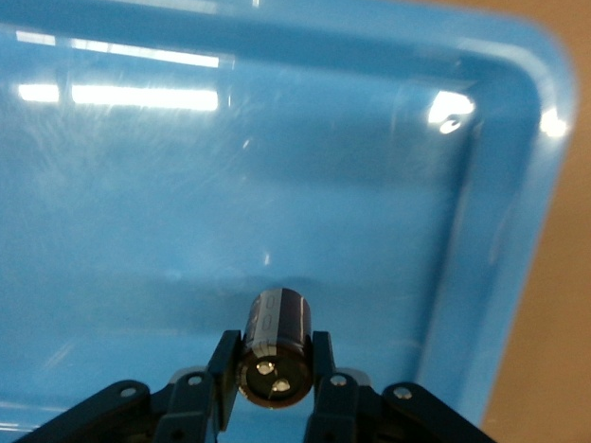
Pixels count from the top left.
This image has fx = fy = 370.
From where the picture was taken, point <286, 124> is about 17.3 centimeters away.
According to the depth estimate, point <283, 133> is 17.4 centimeters from the camera.
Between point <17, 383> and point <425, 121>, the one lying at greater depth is point <17, 383>.
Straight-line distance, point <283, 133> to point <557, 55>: 11.6 centimeters.
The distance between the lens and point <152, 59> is 16.3 centimeters.
